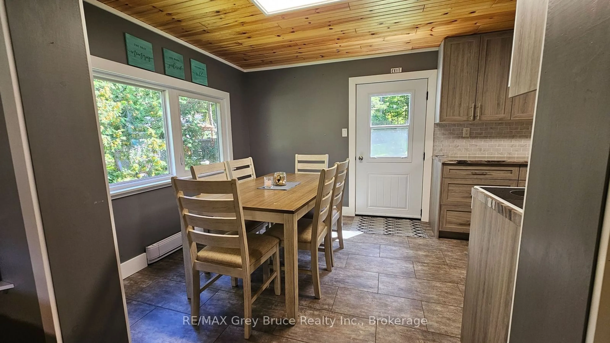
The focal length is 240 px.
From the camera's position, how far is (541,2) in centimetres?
71

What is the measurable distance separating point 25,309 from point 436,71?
12.8ft

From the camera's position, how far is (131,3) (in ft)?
6.21

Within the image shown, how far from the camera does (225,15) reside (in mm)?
2113

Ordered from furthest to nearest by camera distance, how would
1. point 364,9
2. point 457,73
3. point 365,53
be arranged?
point 365,53 > point 457,73 > point 364,9

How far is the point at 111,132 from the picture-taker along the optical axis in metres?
2.09

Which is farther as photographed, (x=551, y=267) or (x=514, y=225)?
(x=514, y=225)

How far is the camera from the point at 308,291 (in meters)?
1.88

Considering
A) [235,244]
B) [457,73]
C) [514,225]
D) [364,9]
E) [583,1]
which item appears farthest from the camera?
[457,73]

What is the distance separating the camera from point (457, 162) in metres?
2.63

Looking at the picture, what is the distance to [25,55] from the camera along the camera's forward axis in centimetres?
72

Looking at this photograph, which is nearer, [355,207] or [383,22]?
[383,22]

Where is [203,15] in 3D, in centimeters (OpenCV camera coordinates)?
(-90, -137, 212)

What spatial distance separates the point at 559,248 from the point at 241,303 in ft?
5.87

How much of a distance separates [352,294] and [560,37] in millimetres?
1792

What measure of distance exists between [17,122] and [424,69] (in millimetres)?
3610

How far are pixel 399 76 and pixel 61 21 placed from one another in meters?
3.26

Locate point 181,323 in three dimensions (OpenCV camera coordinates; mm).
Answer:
(-808, 991, 1575)

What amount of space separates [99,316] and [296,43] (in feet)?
9.33

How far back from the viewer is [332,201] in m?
1.90

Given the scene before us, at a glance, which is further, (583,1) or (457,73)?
(457,73)

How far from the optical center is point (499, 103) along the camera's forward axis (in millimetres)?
2674

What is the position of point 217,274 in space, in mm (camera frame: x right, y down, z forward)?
(-680, 793, 1864)
